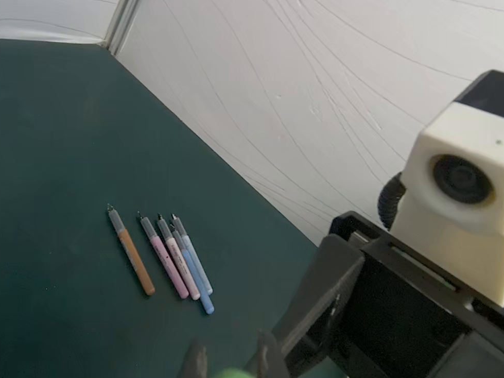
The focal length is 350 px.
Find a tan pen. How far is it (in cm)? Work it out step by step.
Location: (113, 215)
Opposite edges: (109, 205), (152, 294)
Size in pixels = √((152 − 109)² + (294 − 205)²) = 99 px
Real size ≈ 12.4 cm
Distance = focal length × real size / size in pixels = 350 × 12.4 / 99 = 43.8 cm
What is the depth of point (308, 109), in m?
0.671
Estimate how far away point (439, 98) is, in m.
0.577
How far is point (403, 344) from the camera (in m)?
0.155
